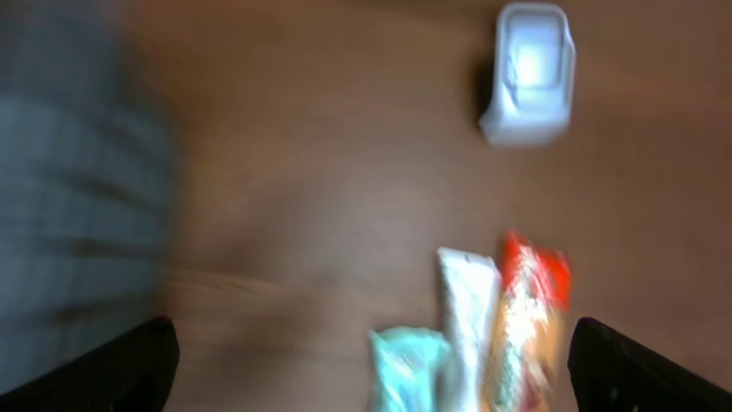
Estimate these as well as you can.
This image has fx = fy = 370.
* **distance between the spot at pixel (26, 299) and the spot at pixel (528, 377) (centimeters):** 46.5
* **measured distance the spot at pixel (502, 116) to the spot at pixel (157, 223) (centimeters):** 39.2
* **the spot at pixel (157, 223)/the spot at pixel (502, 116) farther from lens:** spot at pixel (502, 116)
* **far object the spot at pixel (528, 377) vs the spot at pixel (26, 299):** spot at pixel (528, 377)
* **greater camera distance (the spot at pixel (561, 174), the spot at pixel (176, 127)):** spot at pixel (561, 174)
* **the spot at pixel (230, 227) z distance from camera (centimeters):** 41.4
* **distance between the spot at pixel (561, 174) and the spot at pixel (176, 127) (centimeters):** 48.3
